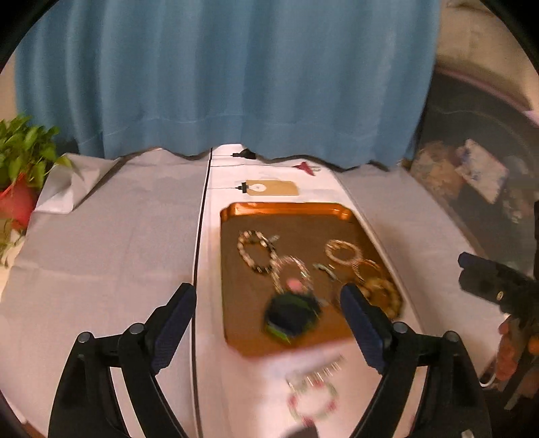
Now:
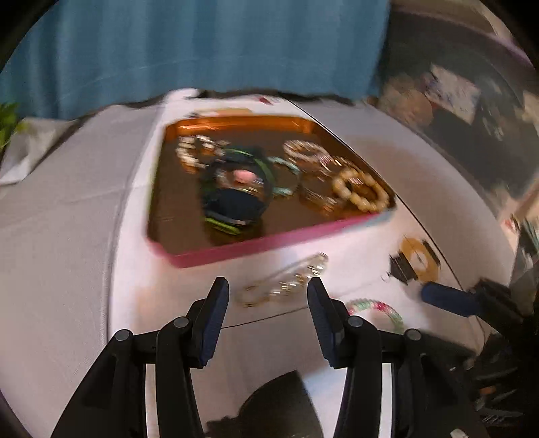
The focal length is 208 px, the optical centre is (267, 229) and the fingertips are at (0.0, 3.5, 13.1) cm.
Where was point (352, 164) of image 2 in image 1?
[378, 268]
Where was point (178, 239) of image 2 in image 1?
[245, 338]
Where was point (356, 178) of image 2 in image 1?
[378, 286]
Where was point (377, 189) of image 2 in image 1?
[392, 297]
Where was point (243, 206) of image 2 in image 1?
[295, 319]
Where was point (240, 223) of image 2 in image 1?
[292, 335]
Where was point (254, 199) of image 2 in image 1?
[303, 316]
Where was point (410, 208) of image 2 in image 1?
[417, 310]
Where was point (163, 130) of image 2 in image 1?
[219, 212]
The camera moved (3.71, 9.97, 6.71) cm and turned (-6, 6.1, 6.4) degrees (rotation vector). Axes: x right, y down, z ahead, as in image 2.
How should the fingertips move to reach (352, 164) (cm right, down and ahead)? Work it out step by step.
Same point in image 1: (378, 268)
Lens distortion: too large to triangulate
Depth by eye ≈ 25.7 cm
Right of the camera ≈ 11.6 cm
Down from the camera ≈ -8.8 cm
Offset = (right, down, depth) − fingertips = (11.6, -8.8, 25.7) − (0.0, 3.5, 13.1) = (11.6, -12.3, 12.6) cm
Would the fingertips close on that exact spot? no
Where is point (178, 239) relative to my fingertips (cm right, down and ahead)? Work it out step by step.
Same point in image 1: (245, 338)
Lens distortion: too large to triangulate
Depth by eye ≈ 15.9 cm
Right of the camera ≈ -7.4 cm
Down from the camera ≈ 0.8 cm
Offset = (right, down, depth) − fingertips = (-7.4, 0.8, 15.9) − (0.0, 3.5, 13.1) = (-7.4, -2.7, 2.8) cm
Would the fingertips close on that exact spot? no
